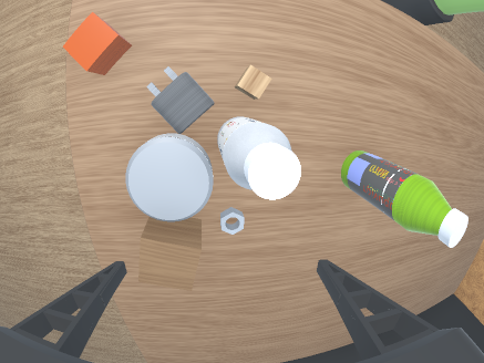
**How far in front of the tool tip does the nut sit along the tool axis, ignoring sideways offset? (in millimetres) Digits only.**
152

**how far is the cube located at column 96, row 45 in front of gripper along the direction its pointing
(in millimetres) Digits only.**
82

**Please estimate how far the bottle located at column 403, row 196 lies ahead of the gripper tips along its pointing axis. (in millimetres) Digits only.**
60

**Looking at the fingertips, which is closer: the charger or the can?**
can

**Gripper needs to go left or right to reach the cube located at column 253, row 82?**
right

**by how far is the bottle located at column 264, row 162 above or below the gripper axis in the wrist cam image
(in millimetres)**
up 48

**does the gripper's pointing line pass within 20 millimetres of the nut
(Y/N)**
N

